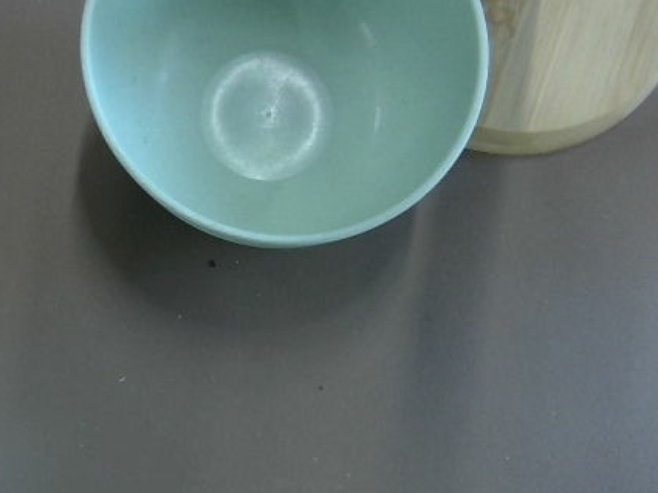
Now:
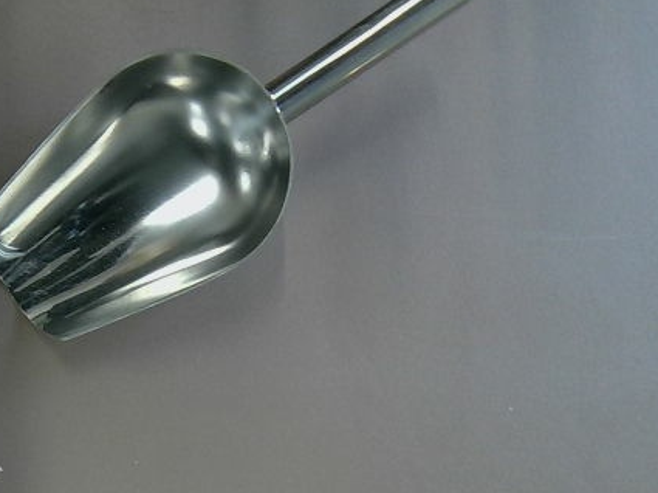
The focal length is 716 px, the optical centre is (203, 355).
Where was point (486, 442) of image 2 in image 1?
out of view
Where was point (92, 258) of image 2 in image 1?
out of view
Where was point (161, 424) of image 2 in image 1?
out of view
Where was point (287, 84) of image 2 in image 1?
out of view
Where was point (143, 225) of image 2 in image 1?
out of view
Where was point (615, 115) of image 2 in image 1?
out of view
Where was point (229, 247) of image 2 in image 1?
out of view
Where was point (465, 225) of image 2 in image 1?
out of view
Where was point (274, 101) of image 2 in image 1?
out of view
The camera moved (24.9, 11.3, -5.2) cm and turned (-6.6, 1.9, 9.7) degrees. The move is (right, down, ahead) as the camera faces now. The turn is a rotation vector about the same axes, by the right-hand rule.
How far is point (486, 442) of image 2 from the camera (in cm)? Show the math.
Match in image 1: out of view, so can't triangulate
Depth ≈ 35.5 cm
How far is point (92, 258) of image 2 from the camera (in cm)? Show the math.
Match in image 1: out of view, so can't triangulate
Depth ≈ 32.8 cm
